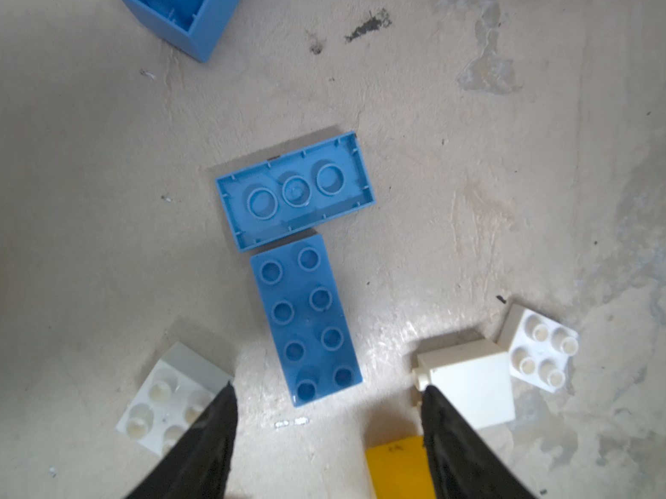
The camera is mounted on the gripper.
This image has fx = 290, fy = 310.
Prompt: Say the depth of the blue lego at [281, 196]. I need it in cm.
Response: Approx. 13.0 cm

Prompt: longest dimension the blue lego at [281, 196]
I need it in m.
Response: Approx. 0.065 m

